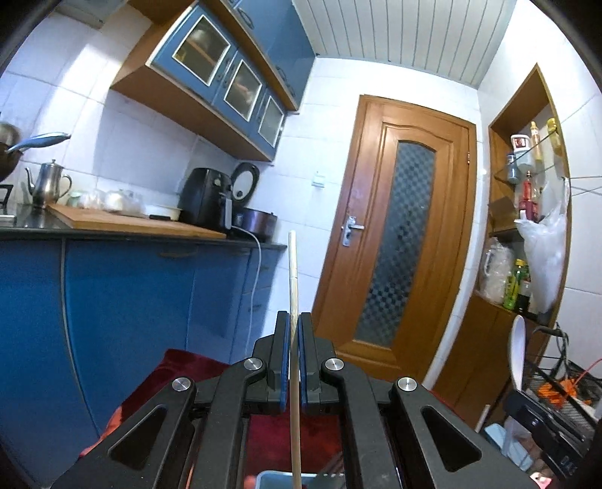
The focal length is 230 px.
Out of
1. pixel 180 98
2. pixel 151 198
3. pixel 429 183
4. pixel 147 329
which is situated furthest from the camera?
pixel 429 183

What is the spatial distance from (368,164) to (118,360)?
1.525 meters

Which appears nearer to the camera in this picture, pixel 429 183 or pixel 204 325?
pixel 204 325

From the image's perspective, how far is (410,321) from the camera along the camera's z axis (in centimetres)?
125.8

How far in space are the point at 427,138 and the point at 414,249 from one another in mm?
742

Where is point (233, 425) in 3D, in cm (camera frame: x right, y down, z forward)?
(-1.7, 4.5, 4.9)

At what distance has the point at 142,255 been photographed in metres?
0.510

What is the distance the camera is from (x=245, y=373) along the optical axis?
0.073 m

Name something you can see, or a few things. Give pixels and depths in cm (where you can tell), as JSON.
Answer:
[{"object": "thin wooden chopstick", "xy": [292, 271]}, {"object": "blue kitchen counter", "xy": [131, 293], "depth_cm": 49.8}, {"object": "wooden door", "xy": [394, 245], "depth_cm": 128.0}, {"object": "pale blue utensil bin", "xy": [278, 480]}, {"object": "spoon", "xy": [517, 354]}]

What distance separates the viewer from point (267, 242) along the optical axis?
138.4 centimetres

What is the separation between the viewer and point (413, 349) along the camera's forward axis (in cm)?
124.5

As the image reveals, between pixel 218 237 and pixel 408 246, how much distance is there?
104.1 centimetres

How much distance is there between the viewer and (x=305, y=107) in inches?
56.12

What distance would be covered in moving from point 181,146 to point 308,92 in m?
1.020

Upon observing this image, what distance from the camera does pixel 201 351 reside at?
88.5 centimetres

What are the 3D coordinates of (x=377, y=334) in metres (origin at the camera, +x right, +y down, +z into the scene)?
(0.505, 0.479, 1.317)

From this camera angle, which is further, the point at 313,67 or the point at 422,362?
the point at 313,67

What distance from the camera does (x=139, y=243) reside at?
493 millimetres
